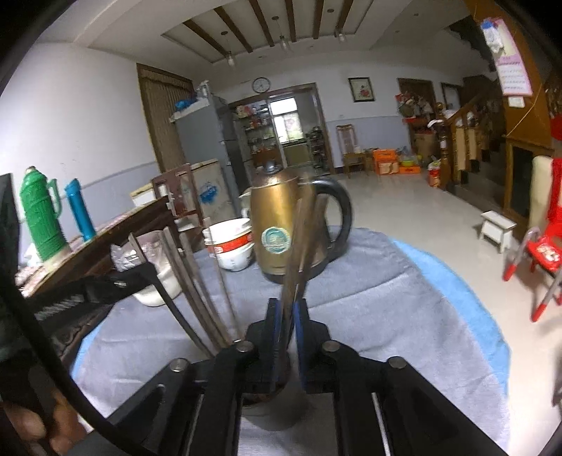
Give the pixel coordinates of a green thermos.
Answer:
(42, 214)

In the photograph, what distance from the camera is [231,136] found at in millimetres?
2819

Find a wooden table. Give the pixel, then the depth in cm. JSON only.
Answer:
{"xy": [105, 239], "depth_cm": 51.1}

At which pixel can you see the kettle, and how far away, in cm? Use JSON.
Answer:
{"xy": [281, 225], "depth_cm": 38.1}

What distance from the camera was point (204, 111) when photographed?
2273 mm

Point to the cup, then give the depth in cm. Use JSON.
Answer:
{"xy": [267, 403], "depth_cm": 14.1}

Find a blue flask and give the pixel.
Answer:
(81, 210)

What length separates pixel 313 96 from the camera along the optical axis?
3590mm

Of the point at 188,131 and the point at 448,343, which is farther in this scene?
the point at 188,131

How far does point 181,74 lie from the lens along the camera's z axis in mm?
2478

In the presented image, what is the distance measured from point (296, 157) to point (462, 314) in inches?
188.82

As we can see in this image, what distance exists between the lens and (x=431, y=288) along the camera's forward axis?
289 mm

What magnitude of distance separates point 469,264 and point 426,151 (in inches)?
141.97

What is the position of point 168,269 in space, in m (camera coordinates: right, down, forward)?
(-0.261, 0.049, 0.437)

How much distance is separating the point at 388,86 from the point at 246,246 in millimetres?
4948

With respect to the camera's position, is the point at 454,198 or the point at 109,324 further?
the point at 454,198

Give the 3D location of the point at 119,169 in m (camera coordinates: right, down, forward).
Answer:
(-1.550, -0.739, 1.501)

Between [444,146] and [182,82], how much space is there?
4132 millimetres

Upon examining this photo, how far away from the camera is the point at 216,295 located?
44.8 cm

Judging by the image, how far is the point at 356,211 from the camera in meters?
2.283

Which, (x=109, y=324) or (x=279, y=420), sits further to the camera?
(x=109, y=324)

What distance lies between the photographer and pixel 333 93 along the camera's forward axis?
3490 millimetres
